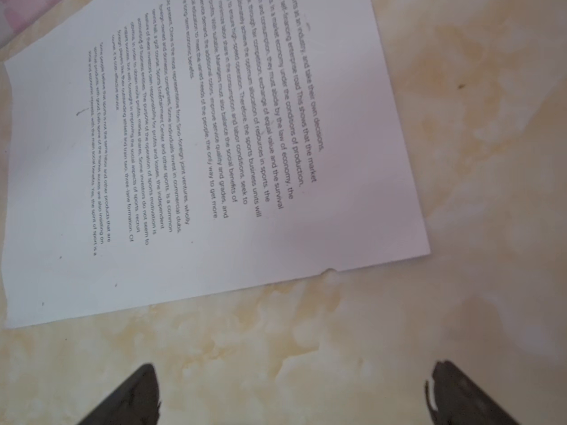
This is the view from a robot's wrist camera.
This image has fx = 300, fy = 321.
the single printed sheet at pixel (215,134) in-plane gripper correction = 0.04 m to the left, then 0.05 m up
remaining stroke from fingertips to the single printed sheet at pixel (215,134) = 0.11 m
